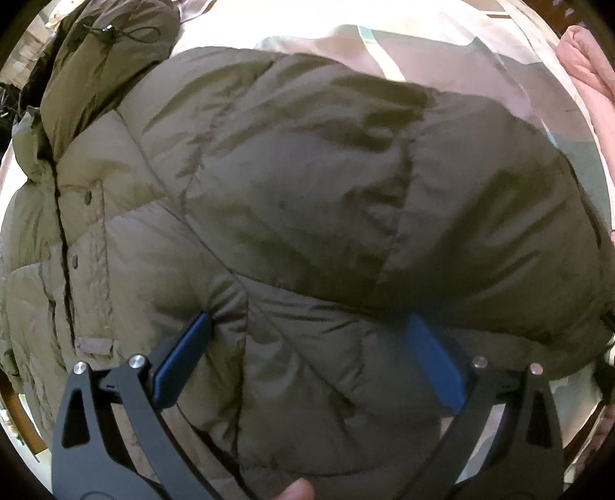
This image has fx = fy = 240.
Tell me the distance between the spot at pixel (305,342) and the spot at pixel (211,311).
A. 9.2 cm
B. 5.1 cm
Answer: B.
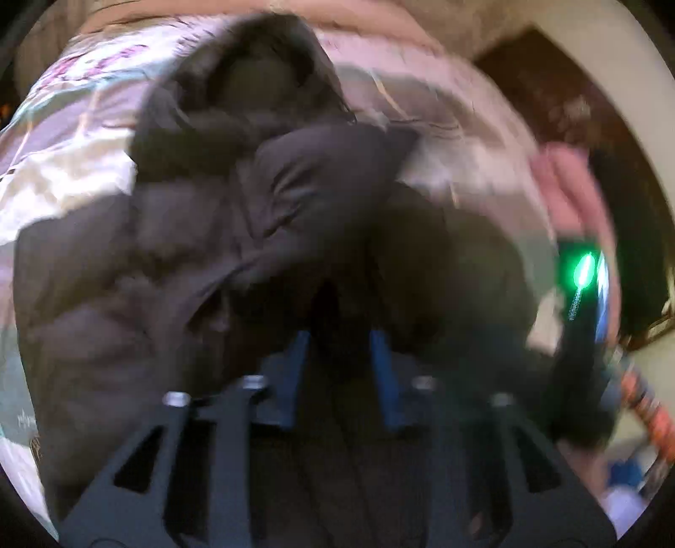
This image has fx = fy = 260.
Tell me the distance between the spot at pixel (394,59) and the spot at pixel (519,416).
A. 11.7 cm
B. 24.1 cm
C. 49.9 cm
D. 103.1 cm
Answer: D.
